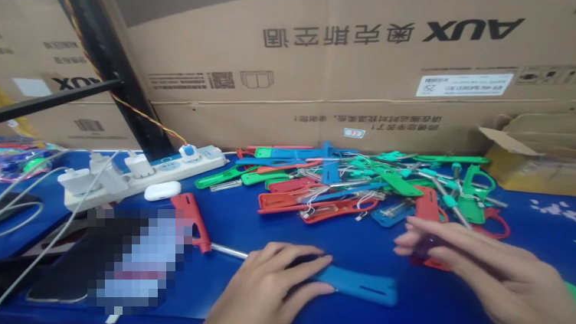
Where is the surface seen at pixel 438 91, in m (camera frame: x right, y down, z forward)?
(0.268, -0.167, 0.427)

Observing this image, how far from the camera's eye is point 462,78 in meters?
0.407

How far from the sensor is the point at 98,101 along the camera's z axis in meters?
0.509

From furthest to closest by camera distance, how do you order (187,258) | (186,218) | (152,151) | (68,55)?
(152,151)
(68,55)
(186,218)
(187,258)

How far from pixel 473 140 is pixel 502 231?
0.825 ft

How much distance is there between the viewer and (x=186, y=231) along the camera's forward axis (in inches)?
14.12

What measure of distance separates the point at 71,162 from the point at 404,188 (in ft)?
2.483

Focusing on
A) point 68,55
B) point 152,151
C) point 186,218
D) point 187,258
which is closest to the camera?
point 187,258

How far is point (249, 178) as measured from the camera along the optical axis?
1.531 feet

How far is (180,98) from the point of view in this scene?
1.590ft

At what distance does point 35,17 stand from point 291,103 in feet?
1.548

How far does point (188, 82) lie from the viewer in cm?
45.4

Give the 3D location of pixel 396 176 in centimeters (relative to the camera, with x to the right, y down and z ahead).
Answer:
(19.4, 3.3, 44.6)

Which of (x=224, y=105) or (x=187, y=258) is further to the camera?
(x=224, y=105)

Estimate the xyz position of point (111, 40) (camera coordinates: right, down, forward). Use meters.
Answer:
(-0.309, -0.281, 0.405)

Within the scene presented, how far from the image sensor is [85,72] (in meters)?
0.468

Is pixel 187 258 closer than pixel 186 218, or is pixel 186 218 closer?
pixel 187 258

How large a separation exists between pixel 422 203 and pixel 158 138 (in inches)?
22.36

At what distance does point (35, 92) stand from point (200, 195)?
466 millimetres

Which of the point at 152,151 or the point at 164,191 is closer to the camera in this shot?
the point at 164,191

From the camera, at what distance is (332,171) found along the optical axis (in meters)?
0.463

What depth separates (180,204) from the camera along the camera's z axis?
1.333 ft

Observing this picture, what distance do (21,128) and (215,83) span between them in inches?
21.25
